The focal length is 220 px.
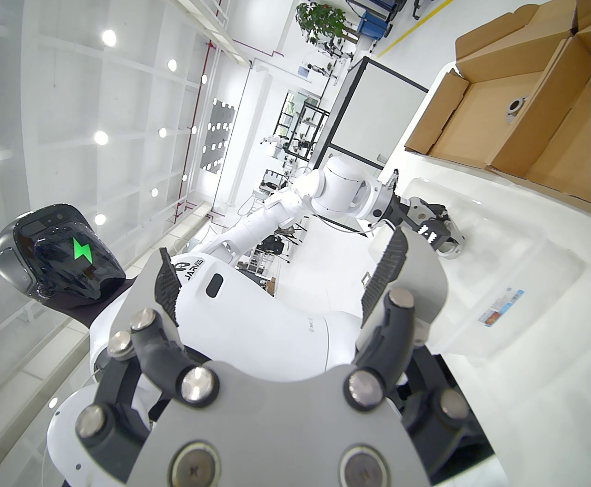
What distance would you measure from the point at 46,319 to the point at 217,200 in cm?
446.2

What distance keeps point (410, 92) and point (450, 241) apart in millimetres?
853

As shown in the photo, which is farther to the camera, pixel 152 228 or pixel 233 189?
pixel 233 189

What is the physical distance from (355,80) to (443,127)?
0.508 meters

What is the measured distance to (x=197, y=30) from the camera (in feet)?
15.718

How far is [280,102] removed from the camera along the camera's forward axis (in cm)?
583.5

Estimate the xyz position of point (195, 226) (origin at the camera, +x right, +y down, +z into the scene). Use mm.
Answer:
(-2566, -308, 6485)

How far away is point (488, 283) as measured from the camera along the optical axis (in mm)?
325

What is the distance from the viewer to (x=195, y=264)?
459 mm

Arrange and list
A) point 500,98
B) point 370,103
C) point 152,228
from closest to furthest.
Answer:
point 500,98 → point 370,103 → point 152,228

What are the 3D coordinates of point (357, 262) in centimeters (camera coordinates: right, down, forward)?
(80.7, 28.5, 242.2)

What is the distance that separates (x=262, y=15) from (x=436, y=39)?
4.875 metres

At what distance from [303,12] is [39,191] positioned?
16.304 feet

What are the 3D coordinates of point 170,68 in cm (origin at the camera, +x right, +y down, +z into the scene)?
(-228.7, -347.1, 439.7)

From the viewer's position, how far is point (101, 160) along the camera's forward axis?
3786mm

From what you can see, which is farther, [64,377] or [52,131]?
[64,377]

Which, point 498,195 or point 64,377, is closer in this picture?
point 498,195

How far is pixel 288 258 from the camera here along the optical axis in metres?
5.008

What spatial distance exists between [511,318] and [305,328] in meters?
0.337

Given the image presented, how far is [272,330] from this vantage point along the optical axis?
17.05 inches

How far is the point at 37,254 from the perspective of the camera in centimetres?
40.1

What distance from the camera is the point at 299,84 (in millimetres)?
5697

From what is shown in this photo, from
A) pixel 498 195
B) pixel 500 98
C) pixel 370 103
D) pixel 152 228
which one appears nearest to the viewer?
pixel 498 195
